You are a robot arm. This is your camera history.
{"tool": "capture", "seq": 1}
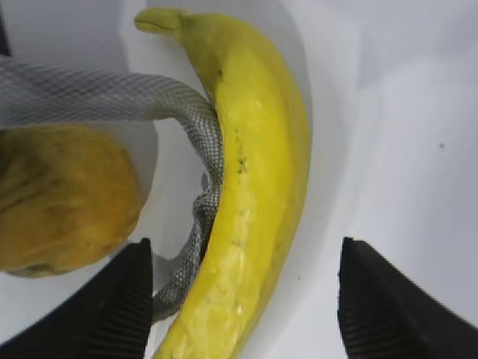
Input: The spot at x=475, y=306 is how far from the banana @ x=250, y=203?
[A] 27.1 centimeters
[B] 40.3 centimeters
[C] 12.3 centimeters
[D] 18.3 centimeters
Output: [C] 12.3 centimeters
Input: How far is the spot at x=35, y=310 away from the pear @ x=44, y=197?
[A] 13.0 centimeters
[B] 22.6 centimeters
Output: [A] 13.0 centimeters
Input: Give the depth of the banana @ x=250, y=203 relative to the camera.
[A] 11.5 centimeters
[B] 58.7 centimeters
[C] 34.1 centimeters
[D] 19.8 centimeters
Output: [D] 19.8 centimeters
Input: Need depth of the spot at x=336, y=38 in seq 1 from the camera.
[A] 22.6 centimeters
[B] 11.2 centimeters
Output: [A] 22.6 centimeters
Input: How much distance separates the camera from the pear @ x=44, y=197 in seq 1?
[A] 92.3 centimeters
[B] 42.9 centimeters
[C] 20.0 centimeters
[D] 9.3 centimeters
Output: [C] 20.0 centimeters
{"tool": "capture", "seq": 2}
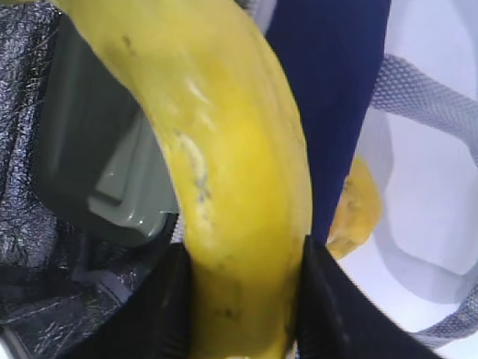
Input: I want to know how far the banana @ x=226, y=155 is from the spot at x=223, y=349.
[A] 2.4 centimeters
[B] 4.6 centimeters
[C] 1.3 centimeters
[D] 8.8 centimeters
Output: [B] 4.6 centimeters
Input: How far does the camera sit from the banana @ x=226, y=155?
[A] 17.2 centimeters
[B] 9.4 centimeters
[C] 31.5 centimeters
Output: [B] 9.4 centimeters
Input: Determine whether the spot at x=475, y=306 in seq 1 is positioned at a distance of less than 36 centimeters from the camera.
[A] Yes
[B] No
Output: [A] Yes
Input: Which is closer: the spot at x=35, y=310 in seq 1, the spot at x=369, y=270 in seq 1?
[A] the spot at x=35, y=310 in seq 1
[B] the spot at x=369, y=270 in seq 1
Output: [B] the spot at x=369, y=270 in seq 1
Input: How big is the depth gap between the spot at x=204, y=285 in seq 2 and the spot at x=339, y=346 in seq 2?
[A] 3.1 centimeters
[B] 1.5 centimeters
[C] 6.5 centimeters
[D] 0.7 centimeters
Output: [A] 3.1 centimeters
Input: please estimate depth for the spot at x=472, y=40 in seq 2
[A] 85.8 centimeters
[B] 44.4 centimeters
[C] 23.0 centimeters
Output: [C] 23.0 centimeters
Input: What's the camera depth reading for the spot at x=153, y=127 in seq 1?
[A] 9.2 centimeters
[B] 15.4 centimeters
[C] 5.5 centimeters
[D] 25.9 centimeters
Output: [D] 25.9 centimeters
